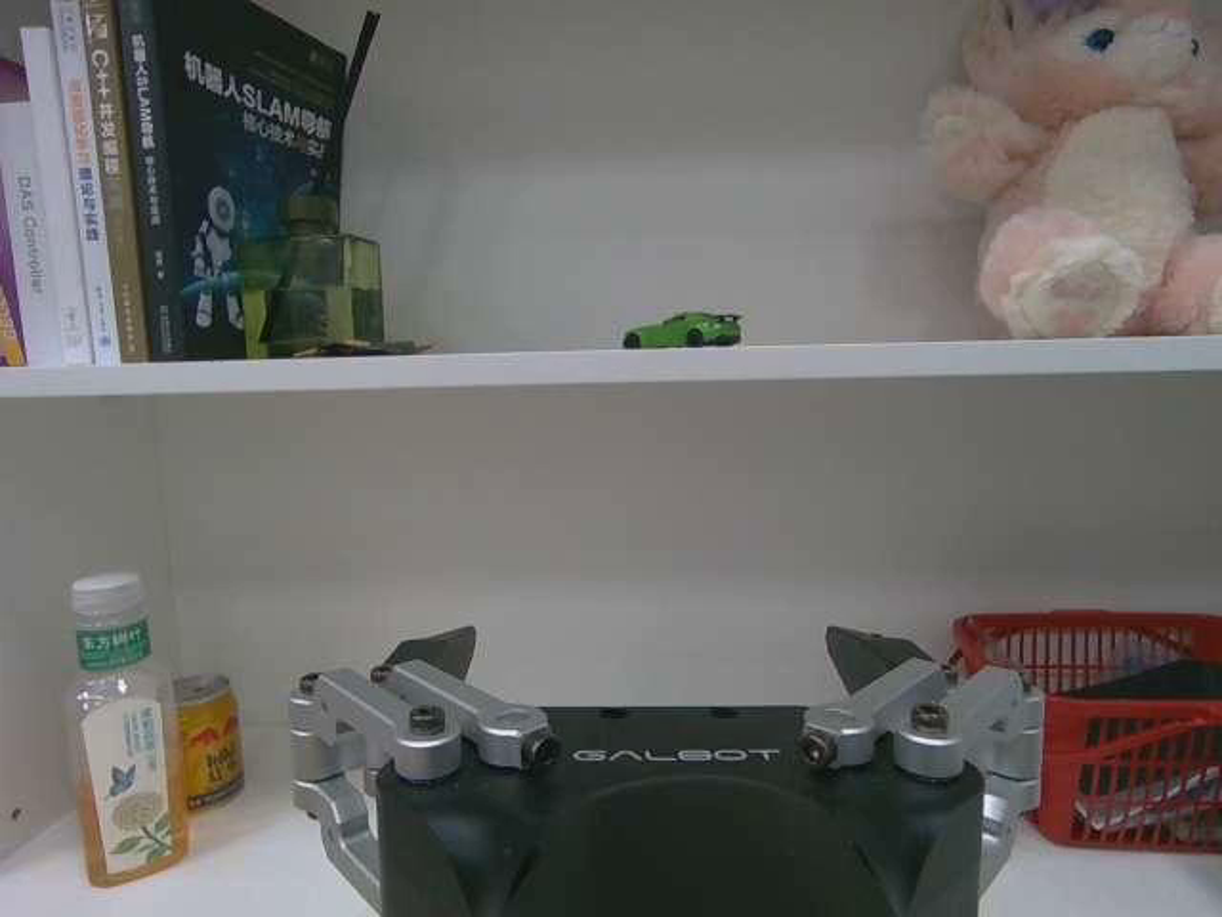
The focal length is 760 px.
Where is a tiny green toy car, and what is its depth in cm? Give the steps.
Pixel: (694, 329)
Edges: (628, 332), (741, 329)
Span in pixels = sqrt((741 - 628)^2 + (332 - 329)^2) = 113 px
Physical span ≈ 7.5 cm
Depth = focal length * physical span / span in pixels = 760 * 7.5 / 113 = 50.4 cm
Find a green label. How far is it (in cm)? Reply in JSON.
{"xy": [104, 650], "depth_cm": 49.0}
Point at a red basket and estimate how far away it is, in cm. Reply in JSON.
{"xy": [1131, 765], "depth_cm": 48.7}
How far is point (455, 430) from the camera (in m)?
0.666
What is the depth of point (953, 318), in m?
0.622
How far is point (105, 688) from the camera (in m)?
0.491
